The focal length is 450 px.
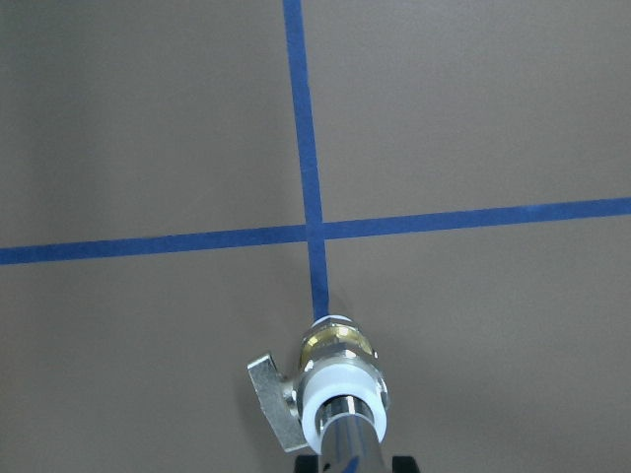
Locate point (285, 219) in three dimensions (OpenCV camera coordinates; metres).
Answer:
(-0.018, -0.009, 0.267)

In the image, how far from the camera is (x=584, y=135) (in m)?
0.260

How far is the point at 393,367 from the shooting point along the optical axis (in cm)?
27.5

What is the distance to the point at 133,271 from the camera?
27.0cm

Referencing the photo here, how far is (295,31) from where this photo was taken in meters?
0.256

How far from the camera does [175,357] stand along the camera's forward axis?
0.903 ft

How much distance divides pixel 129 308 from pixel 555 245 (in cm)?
25.5

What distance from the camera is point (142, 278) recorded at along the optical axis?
0.271 m

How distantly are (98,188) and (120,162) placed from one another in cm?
2.1

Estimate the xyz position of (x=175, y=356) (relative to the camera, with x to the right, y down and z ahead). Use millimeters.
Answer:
(-85, 74, 275)

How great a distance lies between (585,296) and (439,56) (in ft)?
0.540

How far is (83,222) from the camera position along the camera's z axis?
268 millimetres

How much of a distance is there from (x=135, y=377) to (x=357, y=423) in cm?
16.9

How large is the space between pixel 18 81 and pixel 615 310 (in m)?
0.375

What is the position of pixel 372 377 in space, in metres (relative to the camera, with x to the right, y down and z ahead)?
(0.024, 0.061, 0.193)

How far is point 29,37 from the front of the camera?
0.258m

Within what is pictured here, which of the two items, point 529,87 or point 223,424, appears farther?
point 223,424

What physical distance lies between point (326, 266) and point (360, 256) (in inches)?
0.81

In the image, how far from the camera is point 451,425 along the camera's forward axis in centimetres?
27.8
